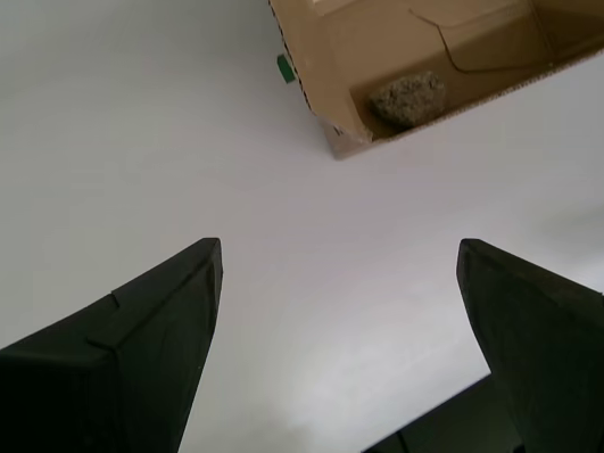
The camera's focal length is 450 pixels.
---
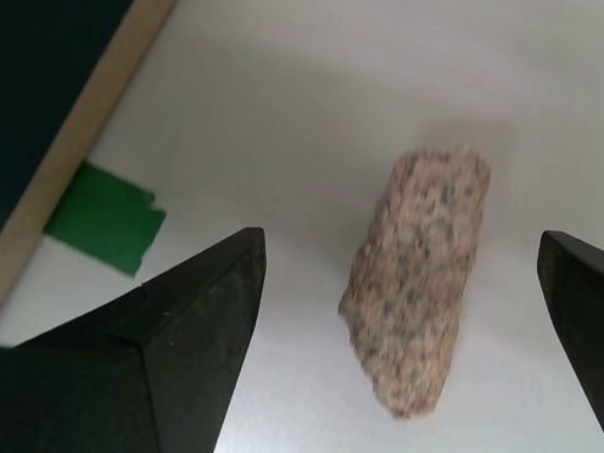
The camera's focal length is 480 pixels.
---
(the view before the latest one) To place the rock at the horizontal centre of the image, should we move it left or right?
Left.

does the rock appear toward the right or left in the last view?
Right.

